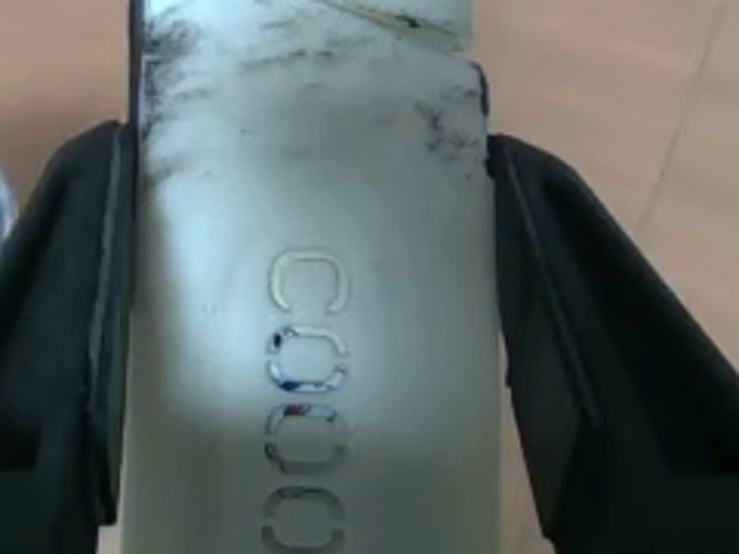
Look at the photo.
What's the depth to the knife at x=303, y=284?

4.5 inches.

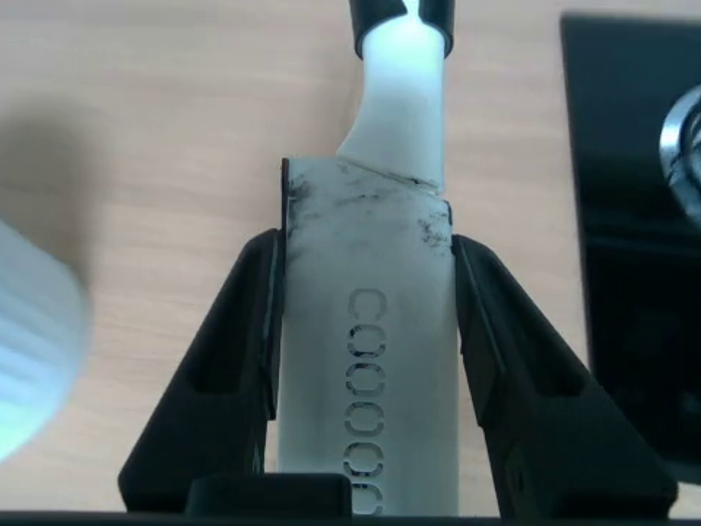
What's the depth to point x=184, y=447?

2.8 inches.

